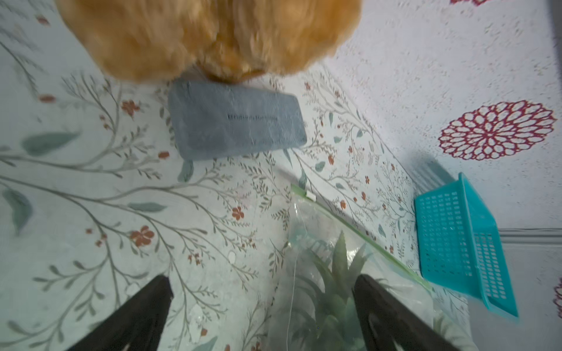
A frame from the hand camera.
Looking through the camera, the spot at pixel 84,307 is about 13.6 centimetres away.
As the crow flies, the spot at pixel 117,184 to the spot at pixel 276,197 is 16.4 centimetres.
From the spot at pixel 212,195 to the spot at pixel 84,307 it is 11.9 centimetres.
